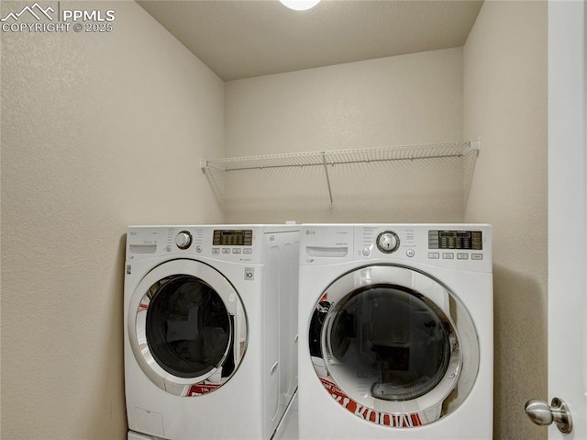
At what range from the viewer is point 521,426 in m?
1.08

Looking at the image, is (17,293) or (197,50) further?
(197,50)

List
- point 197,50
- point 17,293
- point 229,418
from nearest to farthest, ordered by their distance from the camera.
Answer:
1. point 17,293
2. point 229,418
3. point 197,50

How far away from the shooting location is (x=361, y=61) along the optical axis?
2.15 meters

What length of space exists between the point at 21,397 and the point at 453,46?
113 inches

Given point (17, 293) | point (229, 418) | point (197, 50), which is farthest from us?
point (197, 50)

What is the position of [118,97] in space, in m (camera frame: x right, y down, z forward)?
(-0.86, -0.60, 1.46)

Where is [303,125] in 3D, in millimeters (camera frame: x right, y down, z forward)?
(73, -720, 2252)

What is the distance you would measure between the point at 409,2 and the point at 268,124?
1.19 metres

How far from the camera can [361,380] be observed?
1.19 meters

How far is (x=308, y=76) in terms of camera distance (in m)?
2.26

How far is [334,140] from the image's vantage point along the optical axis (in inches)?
86.0

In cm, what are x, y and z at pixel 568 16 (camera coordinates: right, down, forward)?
(49, -36, 53)

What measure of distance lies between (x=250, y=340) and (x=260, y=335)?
0.05 meters

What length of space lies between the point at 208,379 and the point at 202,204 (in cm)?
121

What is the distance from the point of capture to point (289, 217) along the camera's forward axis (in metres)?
2.29

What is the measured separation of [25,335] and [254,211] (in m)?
1.55

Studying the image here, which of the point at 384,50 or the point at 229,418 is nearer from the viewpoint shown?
the point at 229,418

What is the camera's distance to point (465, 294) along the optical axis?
1073mm

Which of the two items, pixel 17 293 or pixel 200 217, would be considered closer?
pixel 17 293

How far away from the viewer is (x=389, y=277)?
3.69ft

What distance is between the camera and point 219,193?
238cm

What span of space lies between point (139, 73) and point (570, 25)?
175cm
